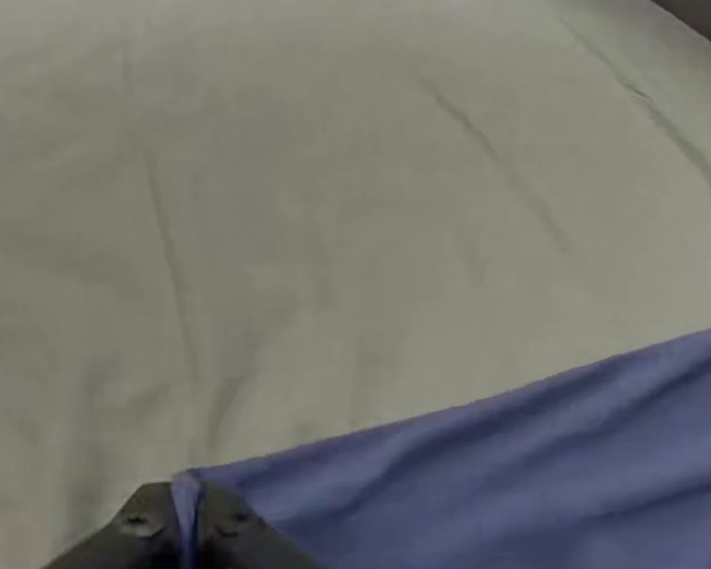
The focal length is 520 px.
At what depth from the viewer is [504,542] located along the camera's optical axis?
0.543 ft

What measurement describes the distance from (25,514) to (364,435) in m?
0.112

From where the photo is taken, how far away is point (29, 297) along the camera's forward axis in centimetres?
17.4

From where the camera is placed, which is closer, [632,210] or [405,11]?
[632,210]

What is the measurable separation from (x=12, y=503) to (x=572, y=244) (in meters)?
0.283

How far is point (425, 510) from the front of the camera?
165 mm

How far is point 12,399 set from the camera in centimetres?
14.6

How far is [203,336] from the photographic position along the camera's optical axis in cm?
18.5

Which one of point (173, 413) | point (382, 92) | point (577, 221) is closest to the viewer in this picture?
point (173, 413)

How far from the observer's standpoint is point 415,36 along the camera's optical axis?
441 mm

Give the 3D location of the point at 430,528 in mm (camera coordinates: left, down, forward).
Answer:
(-29, 79, 162)

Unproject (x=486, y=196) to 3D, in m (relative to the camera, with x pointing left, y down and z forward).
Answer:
(-0.075, -0.047, 0.288)

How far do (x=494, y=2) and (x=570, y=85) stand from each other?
229 mm

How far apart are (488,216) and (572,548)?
0.545ft

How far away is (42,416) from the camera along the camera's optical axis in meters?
0.146

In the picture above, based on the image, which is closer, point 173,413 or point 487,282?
point 173,413

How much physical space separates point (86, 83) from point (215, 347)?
0.222m

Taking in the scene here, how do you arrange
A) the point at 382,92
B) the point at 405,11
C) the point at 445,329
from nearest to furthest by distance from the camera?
1. the point at 445,329
2. the point at 382,92
3. the point at 405,11

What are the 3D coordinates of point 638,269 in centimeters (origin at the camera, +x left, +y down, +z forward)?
(-16.5, -0.7, 28.1)

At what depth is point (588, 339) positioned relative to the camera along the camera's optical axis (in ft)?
0.767

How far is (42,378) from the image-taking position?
15.4 centimetres

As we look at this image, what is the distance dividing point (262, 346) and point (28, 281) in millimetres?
98

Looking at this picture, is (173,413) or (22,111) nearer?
(173,413)
